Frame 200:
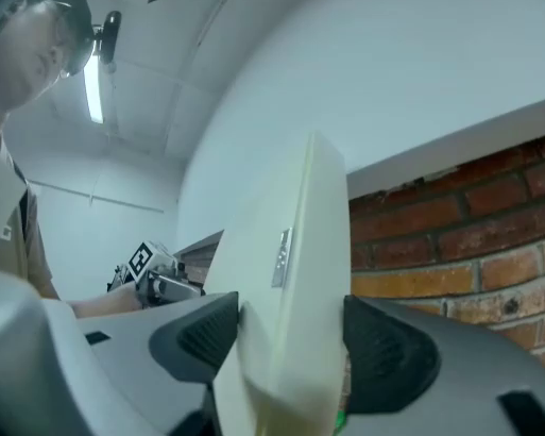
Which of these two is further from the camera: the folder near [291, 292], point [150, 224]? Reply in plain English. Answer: Of the folder near [291, 292] and point [150, 224], the camera is farther from point [150, 224].
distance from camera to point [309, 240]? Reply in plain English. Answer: Judging by eye, point [309, 240] is 3.7 in from the camera.
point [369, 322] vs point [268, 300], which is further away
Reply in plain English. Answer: Out of point [369, 322] and point [268, 300], the one further from the camera is point [268, 300].
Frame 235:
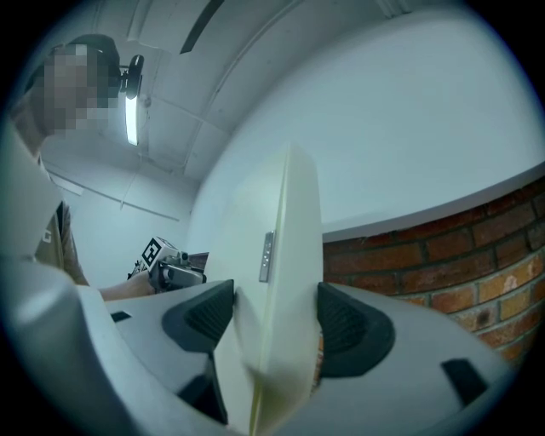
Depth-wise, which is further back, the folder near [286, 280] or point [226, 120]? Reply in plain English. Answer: Depth comparison of the folder near [286, 280] and point [226, 120]: the farther is point [226, 120].
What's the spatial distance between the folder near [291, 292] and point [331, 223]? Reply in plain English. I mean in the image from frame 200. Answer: distance from the folder near [291, 292] to point [331, 223] is roughly 2.1 in
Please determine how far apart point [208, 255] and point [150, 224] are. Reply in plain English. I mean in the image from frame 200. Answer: Taking depth into account, point [208, 255] and point [150, 224] are 68.1 in apart.
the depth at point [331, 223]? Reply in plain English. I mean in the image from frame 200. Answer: The depth at point [331, 223] is 4.1 in.
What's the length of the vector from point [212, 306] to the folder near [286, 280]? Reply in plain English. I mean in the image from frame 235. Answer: The distance from point [212, 306] to the folder near [286, 280] is 2.0 in.
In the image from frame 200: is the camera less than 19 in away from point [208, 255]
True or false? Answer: false
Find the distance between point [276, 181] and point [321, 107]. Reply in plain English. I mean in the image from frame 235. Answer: Straight-line distance, point [276, 181] to point [321, 107]: 18.0 in.
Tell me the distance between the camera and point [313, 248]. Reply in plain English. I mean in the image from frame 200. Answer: Seen from the camera, point [313, 248] lies at a depth of 3.7 in.
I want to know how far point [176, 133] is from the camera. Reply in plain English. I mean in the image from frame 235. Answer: In camera coordinates, point [176, 133] has a depth of 57.4 in.
